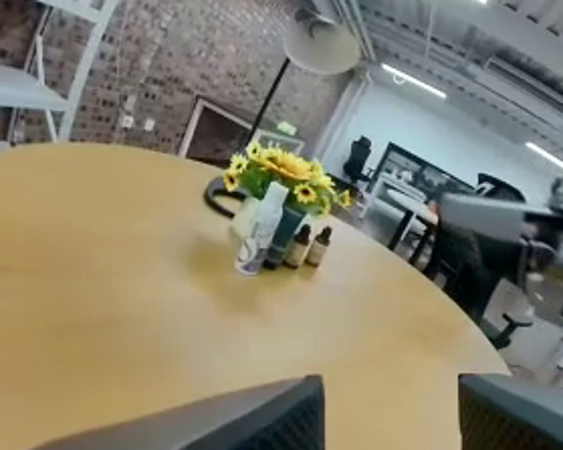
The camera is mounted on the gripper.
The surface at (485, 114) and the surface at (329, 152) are 2.95 metres apart.
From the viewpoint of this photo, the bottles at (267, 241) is 0.46 metres away.
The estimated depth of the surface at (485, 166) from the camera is 4.48 metres.
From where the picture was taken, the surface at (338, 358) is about 0.37 metres away.
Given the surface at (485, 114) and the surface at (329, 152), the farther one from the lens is the surface at (329, 152).
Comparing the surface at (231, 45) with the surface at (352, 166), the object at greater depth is the surface at (352, 166).
